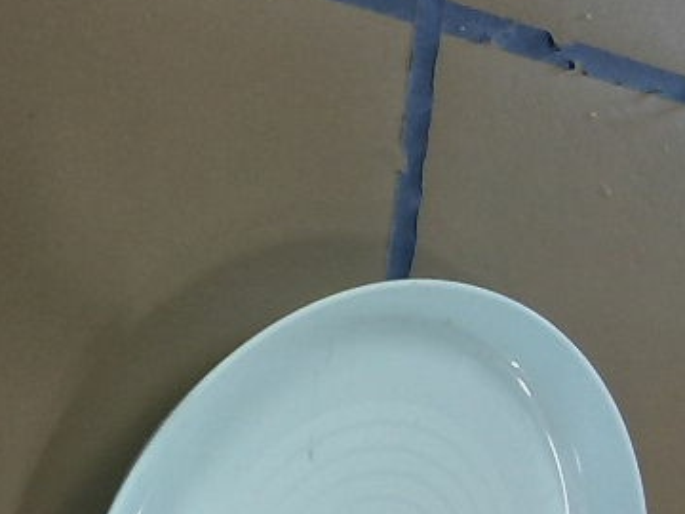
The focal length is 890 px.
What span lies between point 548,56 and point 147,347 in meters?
0.157

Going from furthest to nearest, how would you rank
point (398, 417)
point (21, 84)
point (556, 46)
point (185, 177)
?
point (556, 46), point (398, 417), point (185, 177), point (21, 84)

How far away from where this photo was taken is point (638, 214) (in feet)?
1.018

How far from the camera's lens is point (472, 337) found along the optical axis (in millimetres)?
258

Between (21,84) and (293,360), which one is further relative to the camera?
(293,360)

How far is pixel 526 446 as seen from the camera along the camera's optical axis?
10.96 inches

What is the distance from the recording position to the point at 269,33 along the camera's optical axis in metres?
0.231

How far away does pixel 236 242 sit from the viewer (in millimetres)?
229

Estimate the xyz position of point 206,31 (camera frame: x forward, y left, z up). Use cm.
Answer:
(22.2, 3.4, 5.7)

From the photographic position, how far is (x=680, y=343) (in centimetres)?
32.6

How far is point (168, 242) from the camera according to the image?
219mm

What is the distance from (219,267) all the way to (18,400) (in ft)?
0.195

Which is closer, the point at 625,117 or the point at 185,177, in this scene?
the point at 185,177

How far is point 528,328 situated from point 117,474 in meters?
0.124

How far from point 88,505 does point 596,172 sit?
0.191 meters

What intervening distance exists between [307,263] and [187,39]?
0.067 metres

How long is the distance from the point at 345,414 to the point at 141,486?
2.40 inches

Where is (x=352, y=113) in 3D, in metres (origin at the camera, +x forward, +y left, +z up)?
(0.247, -0.003, 0.040)

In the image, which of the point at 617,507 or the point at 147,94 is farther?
the point at 617,507

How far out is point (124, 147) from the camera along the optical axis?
21.1 centimetres

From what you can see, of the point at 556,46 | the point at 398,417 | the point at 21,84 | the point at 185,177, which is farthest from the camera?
the point at 556,46

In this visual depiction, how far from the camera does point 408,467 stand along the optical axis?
0.255m

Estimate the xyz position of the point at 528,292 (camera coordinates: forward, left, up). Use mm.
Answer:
(285, -58, -11)
